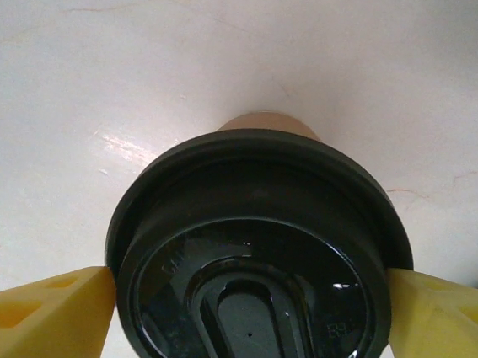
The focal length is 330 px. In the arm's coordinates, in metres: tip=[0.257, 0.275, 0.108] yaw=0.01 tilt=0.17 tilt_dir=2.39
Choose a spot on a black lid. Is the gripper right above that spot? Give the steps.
Black lid: at (254, 242)
Spot straight below the gripper: (248, 284)
Error right in the picture ≈ 0.002 m
Error up in the picture ≈ 0.019 m
Picture right, in the arm's axes = (cos(yaw), sin(yaw)) = (cos(0.01), sin(0.01)) = (1.000, 0.010)
Picture up, in the arm's axes = (-sin(yaw), cos(yaw)) = (-0.010, 1.000)
Move = error right × picture right + error up × picture up = 0.002 × (1.000, 0.010) + 0.019 × (-0.010, 1.000) = (0.002, 0.019) m
Target = tip + move = (0.257, 0.275) + (0.002, 0.019) = (0.259, 0.294) m
Distance to move = √(0.002² + 0.019²) = 0.019 m
Lined up (within 0.02 m)? 0.019 < 0.02, so yes
